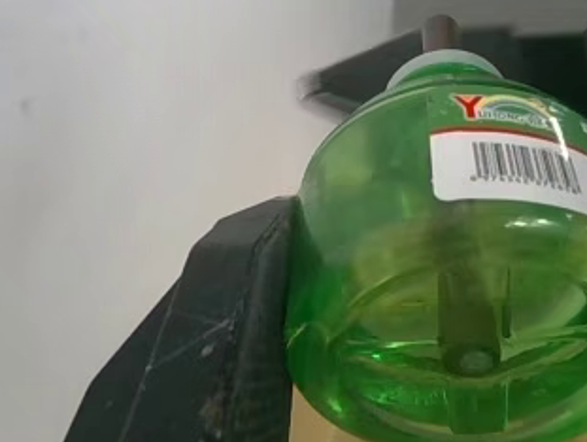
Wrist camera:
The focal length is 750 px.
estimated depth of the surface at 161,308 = 7.4 centimeters
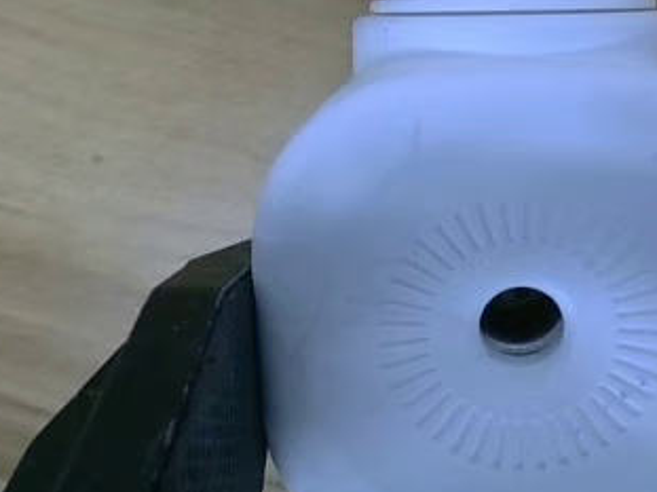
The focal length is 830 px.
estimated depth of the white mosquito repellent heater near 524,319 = 8.6 centimeters
